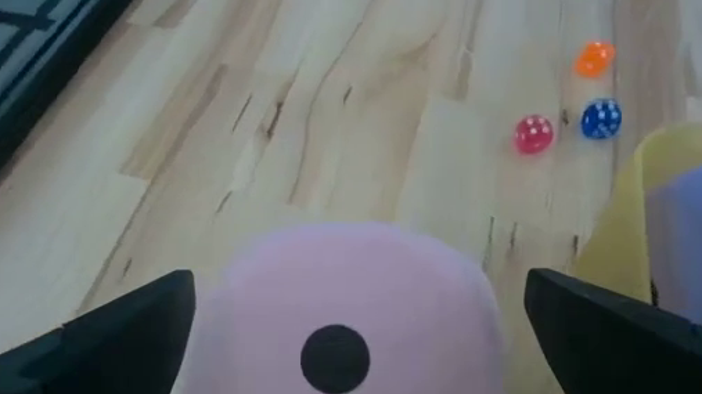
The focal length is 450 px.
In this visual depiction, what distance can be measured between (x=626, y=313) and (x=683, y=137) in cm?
10.1

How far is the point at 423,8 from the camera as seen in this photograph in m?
0.298

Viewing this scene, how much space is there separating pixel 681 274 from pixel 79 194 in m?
0.263

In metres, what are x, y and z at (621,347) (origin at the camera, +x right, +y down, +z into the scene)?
(0.047, 0.026, 0.080)

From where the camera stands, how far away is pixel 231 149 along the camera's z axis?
0.245 meters

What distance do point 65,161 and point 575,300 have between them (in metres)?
0.263

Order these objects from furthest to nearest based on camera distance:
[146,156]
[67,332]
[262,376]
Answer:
[146,156]
[262,376]
[67,332]

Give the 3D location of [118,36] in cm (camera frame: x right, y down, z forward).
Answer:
(-16.1, -11.1, 30.2)

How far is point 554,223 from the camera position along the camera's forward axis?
0.213m

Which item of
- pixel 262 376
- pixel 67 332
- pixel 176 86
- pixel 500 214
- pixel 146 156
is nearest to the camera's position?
pixel 67 332

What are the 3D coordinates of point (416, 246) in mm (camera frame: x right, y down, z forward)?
(18, 14, 124)

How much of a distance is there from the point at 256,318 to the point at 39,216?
0.606 ft

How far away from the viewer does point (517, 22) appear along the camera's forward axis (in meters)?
0.285

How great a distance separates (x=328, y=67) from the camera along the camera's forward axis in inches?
10.81

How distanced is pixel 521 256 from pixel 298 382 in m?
0.135

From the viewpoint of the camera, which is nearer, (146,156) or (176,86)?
(146,156)

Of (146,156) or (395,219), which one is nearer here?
(395,219)

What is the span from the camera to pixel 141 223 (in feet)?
0.734

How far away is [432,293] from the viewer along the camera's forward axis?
116 millimetres

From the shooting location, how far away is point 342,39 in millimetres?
287

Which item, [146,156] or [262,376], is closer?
[262,376]

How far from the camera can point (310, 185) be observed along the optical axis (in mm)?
231

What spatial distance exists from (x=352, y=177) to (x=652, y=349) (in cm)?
16.9
